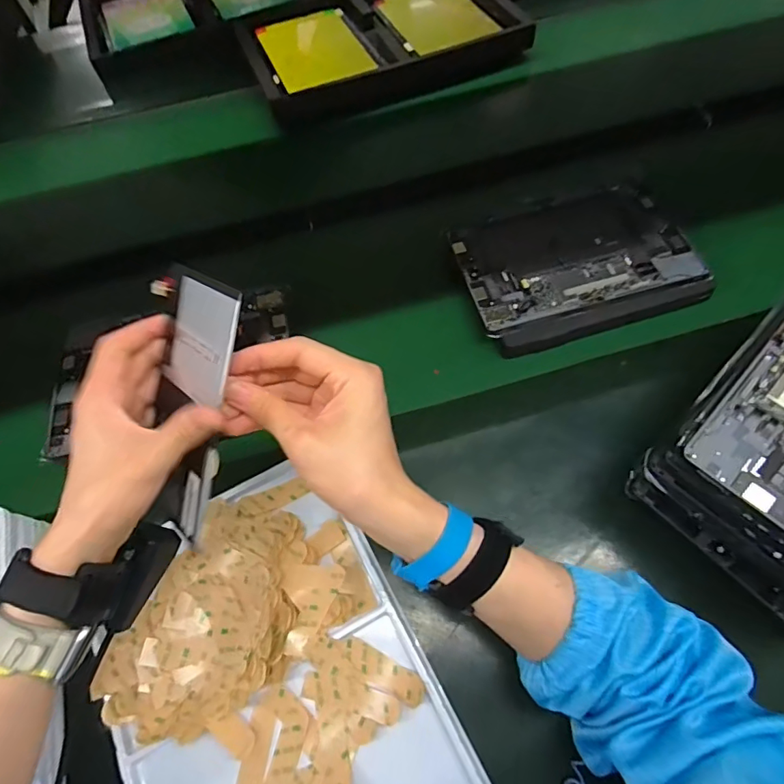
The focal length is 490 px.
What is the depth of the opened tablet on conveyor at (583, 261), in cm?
57.3
